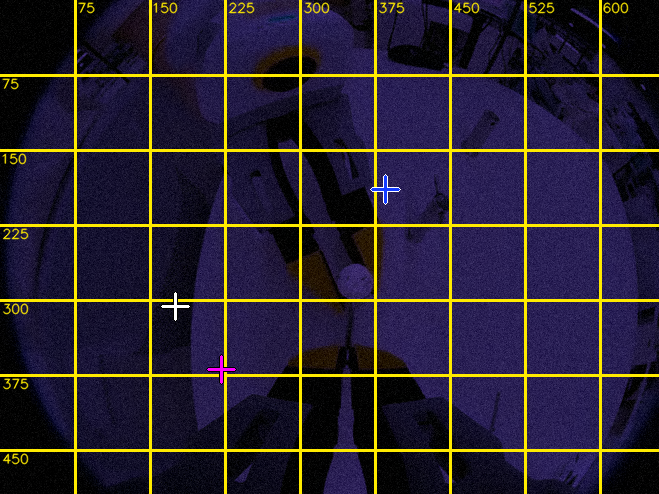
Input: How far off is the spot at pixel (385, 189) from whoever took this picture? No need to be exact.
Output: The spot at pixel (385, 189) has a depth from the camera of 20 cm.
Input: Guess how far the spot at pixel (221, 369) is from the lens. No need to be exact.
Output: The picture puts the spot at pixel (221, 369) at a depth of 15 cm.
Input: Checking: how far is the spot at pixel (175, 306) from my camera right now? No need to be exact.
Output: Looking through the camera, the spot at pixel (175, 306) is about 25 cm away.
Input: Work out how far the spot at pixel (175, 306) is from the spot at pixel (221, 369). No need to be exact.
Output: A string stretched from the spot at pixel (175, 306) to the spot at pixel (221, 369) would measure 18 cm.
